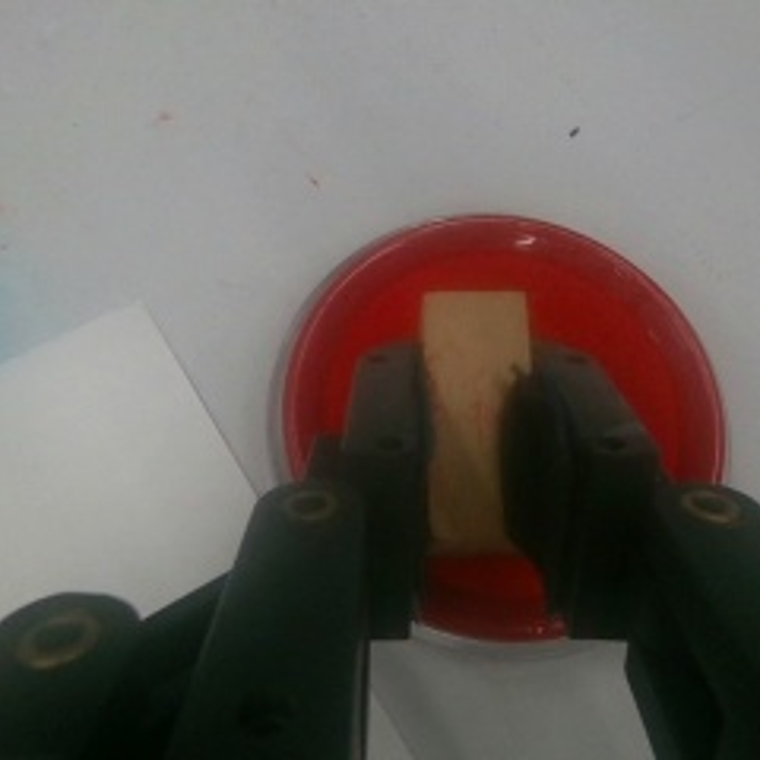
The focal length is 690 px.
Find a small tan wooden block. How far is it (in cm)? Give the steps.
Position in the image: (473, 324)
Endpoints: (476, 292), (476, 552)
Size in the image = 552 - 292 = 260 px
True size: about 3.6 cm
Distance from the camera = focal length * true size / size in the image = 690 * 3.6 / 260 = 9.6 cm
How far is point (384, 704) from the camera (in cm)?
11.3
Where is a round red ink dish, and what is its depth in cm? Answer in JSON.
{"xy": [603, 311], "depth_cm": 12.8}
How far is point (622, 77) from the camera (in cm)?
16.7
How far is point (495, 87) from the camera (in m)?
0.163
